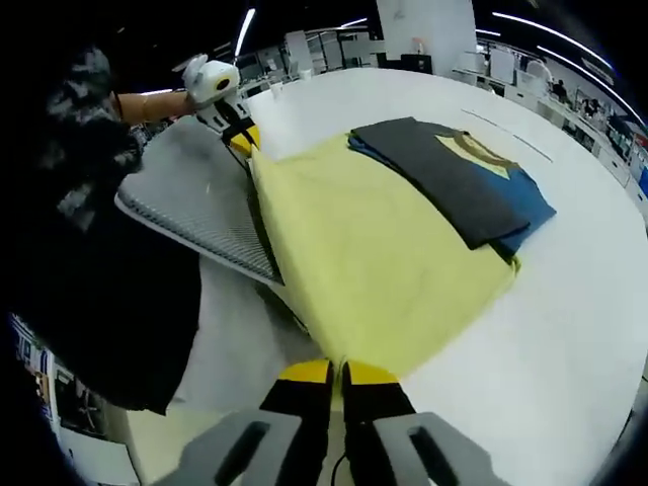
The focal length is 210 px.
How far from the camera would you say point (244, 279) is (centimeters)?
21.0 centimeters from the camera.
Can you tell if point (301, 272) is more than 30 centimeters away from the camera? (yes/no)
no
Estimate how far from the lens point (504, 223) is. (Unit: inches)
Point (504, 223) sits about 7.0 inches away.
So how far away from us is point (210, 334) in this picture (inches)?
Point (210, 334) sits about 6.7 inches away.
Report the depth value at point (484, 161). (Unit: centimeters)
It's roughly 24.9 centimeters from the lens.
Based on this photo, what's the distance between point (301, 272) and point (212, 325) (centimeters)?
Estimated: 11.0 centimeters.
